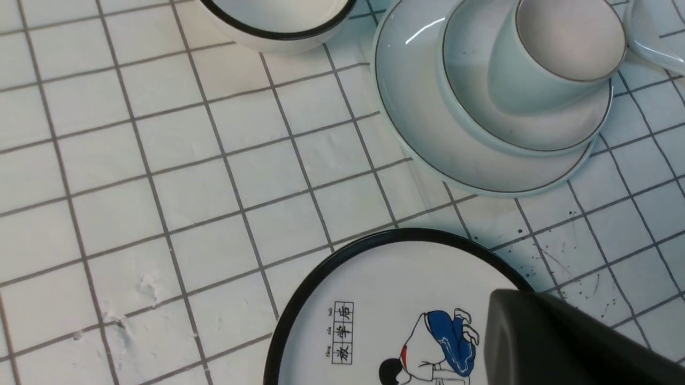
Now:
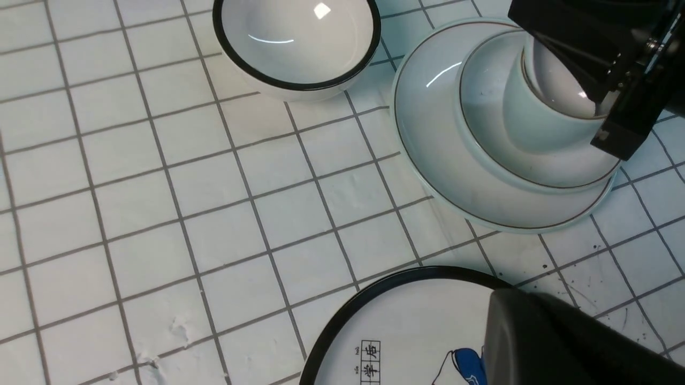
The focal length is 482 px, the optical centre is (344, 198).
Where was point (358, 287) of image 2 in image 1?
[333, 249]
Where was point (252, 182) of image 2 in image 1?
[225, 138]
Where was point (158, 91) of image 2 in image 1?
[125, 37]
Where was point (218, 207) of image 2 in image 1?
[188, 164]
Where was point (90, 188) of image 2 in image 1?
[52, 139]
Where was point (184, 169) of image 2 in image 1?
[153, 122]
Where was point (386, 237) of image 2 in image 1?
[362, 198]
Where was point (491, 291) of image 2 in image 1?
[466, 254]
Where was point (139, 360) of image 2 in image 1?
[105, 319]
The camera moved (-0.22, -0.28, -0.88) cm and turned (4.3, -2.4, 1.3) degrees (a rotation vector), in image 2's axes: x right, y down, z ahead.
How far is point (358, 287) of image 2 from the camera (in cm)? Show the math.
Match in image 1: (333, 249)
Lens distortion: small
Corrected for the turn = (333, 249) rotated by (-4.3, 2.4, -1.3) degrees = (355, 286)
Disparity in x = 355 − 358 = -3 px, too small to triangulate
Estimated depth ≈ 32.3 cm
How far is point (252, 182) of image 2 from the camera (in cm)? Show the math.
Match in image 1: (225, 138)
Lens distortion: small
Corrected for the turn = (225, 138) rotated by (-4.3, 2.4, -1.3) degrees = (246, 177)
Disparity in x = 246 − 252 = -6 px, too small to triangulate
Estimated depth ≈ 33.7 cm
